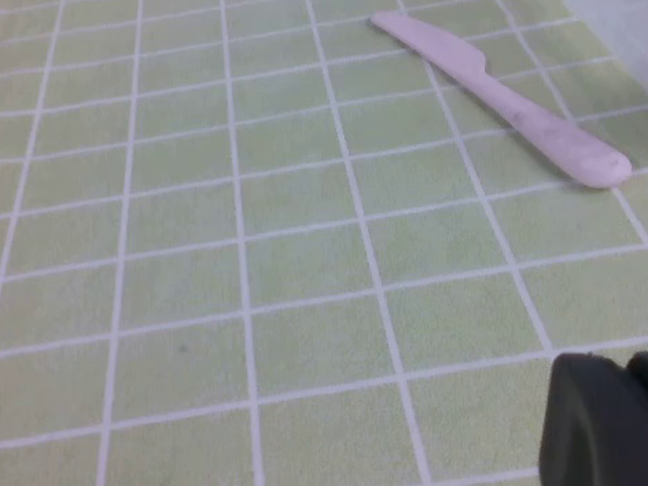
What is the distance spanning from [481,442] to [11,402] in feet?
0.507

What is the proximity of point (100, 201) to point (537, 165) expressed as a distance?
182 millimetres

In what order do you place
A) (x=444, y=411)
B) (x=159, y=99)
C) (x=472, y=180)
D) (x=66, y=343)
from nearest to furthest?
(x=444, y=411), (x=66, y=343), (x=472, y=180), (x=159, y=99)

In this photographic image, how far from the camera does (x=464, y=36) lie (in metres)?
0.419

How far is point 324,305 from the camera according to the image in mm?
297

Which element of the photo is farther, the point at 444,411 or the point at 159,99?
the point at 159,99

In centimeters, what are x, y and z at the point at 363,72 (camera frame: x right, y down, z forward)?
(1.9, -8.3, 40.6)

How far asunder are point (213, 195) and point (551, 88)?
158mm

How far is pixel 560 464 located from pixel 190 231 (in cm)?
24.3

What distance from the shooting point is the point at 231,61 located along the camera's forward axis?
42.9cm

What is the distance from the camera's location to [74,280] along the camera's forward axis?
0.321 m

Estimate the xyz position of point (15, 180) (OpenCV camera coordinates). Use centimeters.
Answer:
(-13.8, -2.8, 37.4)

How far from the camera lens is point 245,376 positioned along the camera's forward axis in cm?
27.7

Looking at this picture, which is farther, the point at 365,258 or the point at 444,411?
the point at 365,258

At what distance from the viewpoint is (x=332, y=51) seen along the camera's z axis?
424 mm

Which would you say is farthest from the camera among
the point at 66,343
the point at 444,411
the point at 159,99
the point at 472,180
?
the point at 159,99

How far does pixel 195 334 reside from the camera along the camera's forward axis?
11.55 inches

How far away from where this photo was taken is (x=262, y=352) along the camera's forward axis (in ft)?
0.932

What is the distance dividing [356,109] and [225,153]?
0.210 ft

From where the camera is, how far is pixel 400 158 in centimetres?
35.3

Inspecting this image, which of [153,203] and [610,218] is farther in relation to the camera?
[153,203]

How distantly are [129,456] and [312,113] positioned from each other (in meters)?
0.187

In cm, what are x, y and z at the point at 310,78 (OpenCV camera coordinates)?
(-0.6, -8.0, 40.8)
